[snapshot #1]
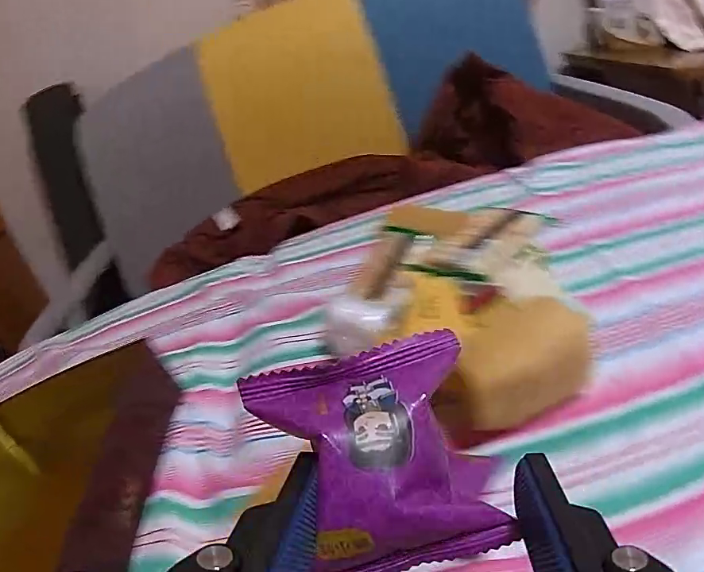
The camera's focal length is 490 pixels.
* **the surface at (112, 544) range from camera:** 9.3 inches.
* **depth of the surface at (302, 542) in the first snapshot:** 3.6 inches.
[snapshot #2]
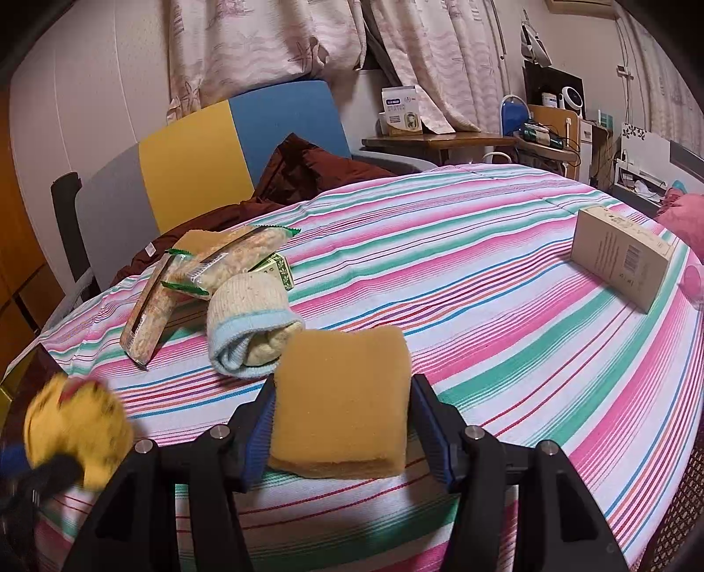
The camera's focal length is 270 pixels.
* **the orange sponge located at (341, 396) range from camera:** 3.8 inches.
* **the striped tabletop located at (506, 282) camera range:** 6.9 inches.
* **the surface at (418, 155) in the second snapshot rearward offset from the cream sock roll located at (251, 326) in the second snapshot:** 26.8 inches.
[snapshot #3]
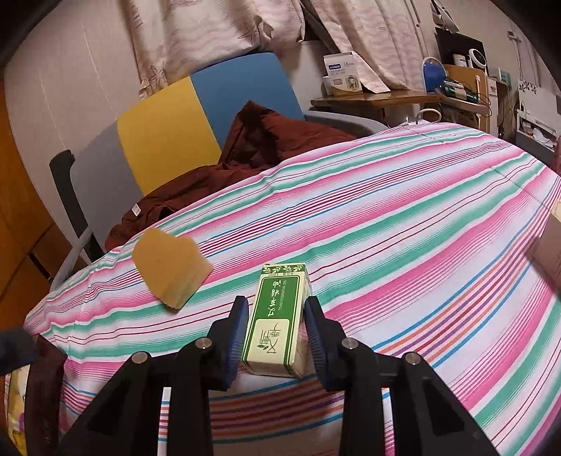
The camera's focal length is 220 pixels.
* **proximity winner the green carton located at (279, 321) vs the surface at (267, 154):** The green carton located at (279, 321).
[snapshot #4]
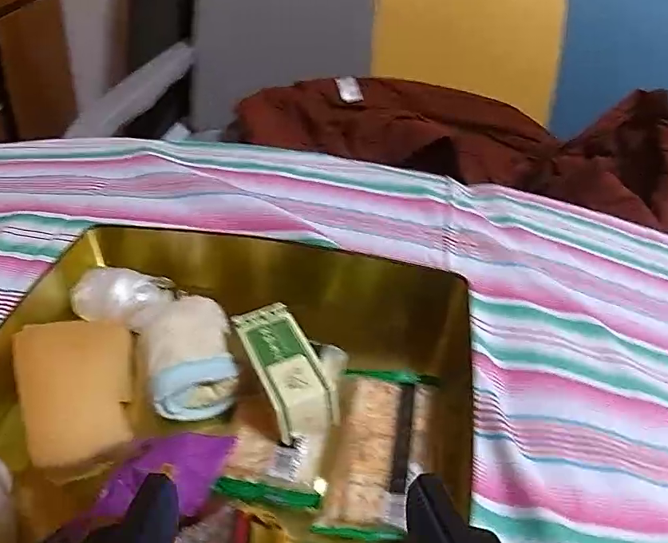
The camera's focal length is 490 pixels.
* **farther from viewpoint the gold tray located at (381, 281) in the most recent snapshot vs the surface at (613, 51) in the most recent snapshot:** The surface at (613, 51) in the most recent snapshot.
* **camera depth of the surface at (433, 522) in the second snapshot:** 2.9 inches.
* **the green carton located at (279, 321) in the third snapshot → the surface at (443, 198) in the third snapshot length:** 8.5 inches.
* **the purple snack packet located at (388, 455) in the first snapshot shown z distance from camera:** 4.0 inches.
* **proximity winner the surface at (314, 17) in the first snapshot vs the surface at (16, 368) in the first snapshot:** The surface at (16, 368) in the first snapshot.
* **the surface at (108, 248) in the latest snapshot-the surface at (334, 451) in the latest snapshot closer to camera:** The surface at (334, 451) in the latest snapshot.
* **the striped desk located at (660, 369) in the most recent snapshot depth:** 13.1 inches.
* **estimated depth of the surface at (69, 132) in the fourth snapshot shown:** 24.6 inches.
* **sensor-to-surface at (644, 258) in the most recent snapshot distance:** 17.8 inches.
